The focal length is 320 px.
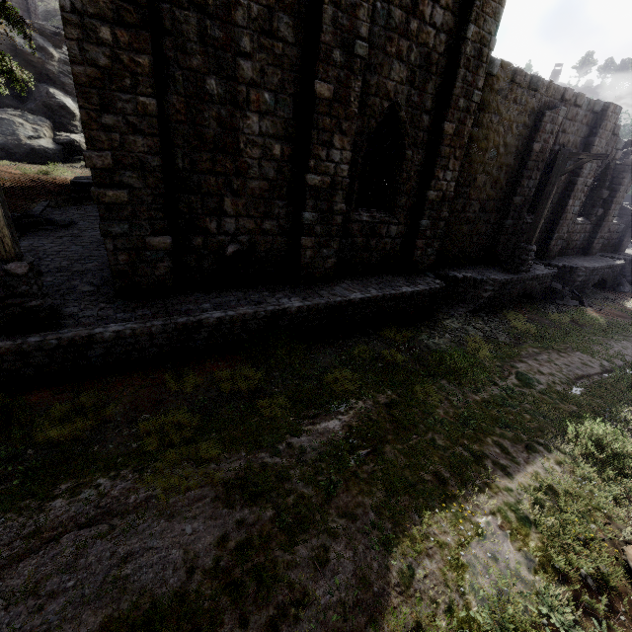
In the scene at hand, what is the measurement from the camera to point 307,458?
4.98 metres

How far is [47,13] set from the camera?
47844 mm

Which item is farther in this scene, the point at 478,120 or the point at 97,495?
the point at 478,120

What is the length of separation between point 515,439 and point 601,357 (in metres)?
6.49

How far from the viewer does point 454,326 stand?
10.8 metres

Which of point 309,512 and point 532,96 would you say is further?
point 532,96

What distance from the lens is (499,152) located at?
12.0m

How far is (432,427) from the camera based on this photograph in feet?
19.9

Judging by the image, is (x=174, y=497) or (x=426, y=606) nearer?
(x=426, y=606)

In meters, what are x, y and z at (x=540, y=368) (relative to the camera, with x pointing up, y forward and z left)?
(-1.47, 8.78, -6.24)

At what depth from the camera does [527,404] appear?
7211 mm

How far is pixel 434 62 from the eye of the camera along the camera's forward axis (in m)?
9.03

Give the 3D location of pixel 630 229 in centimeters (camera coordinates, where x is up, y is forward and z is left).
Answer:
(577, 2109, -2099)

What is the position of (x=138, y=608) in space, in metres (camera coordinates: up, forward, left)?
(-2.90, 3.13, 1.75)

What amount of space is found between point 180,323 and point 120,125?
3966mm

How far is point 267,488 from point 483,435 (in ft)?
13.9

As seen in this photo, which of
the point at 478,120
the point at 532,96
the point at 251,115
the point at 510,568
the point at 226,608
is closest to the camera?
the point at 226,608

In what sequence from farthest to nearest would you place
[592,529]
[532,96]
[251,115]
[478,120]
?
1. [532,96]
2. [478,120]
3. [251,115]
4. [592,529]

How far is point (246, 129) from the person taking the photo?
24.3 ft

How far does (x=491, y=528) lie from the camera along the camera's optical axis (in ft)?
14.0

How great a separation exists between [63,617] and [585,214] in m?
25.2

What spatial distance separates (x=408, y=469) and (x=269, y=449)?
226cm

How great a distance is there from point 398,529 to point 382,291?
21.4ft
